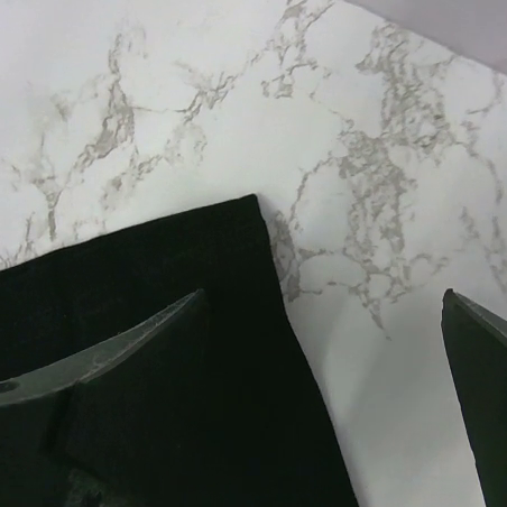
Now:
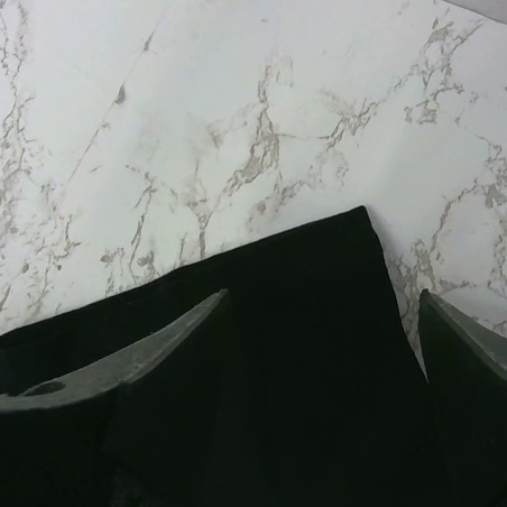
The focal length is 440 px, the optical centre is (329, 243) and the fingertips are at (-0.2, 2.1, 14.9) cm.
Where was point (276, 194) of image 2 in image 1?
[132, 169]
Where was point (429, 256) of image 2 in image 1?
[288, 226]
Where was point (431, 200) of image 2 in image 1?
[289, 172]
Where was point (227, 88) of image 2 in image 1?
[73, 56]
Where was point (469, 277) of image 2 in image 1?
[326, 245]
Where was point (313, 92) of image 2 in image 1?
[168, 64]
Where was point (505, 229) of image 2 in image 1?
[357, 198]
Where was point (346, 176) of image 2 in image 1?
[204, 150]
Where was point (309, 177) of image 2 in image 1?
[166, 152]
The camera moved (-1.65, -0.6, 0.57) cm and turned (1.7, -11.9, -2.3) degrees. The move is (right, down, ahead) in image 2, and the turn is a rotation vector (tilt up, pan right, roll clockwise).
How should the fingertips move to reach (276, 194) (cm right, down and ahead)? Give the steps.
In image 1: (132, 169)
Lens distortion: small
Without the rotation = (132, 169) rotated by (-1.7, 11.9, 2.3) degrees = (237, 181)
Parallax in x = 237 - 276 = -39 px
Pixels from centre = 237 - 329 = -92 px
Depth = (focal length * move right - pixels from centre * move ahead) / parallax = (440 * (-1.65) - (-92) * 0.57) / (-39) = (-726 - (-52.44)) / (-39) = -673.56 / (-39) = 17.3 cm
Right of the camera = (x - centre x) * depth / focal length = (276 - 329) * 17.3 / 440 = -2.1 cm
Down from the camera = (y - centre y) * depth / focal length = (194 - 243) * 17.3 / 440 = -1.9 cm
From the fingertips = (right, down, depth) - fingertips = (-2.1, -1.9, 17.3) - (-0.2, 2.1, 14.9) = (-1.9, -4.0, 2.4) cm
Between the fingers? no
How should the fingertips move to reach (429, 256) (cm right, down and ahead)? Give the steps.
In image 1: (288, 226)
Lens distortion: small
Without the rotation = (288, 226) rotated by (-1.7, 11.9, 2.3) degrees = (380, 239)
Parallax in x = 380 - 429 = -49 px
Pixels from centre = 380 - 329 = 51 px
Depth = (focal length * move right - pixels from centre * move ahead) / parallax = (440 * (-1.65) - 51 * 0.57) / (-49) = (-726 - 29.07) / (-49) = -755.07 / (-49) = 15.4 cm
Right of the camera = (x - centre x) * depth / focal length = (429 - 329) * 15.4 / 440 = 3.5 cm
Down from the camera = (y - centre y) * depth / focal length = (256 - 243) * 15.4 / 440 = 0.5 cm
From the fingertips = (right, down, depth) - fingertips = (3.5, 0.5, 15.4) - (-0.2, 2.1, 14.9) = (3.7, -1.6, 0.5) cm
Between the fingers? no
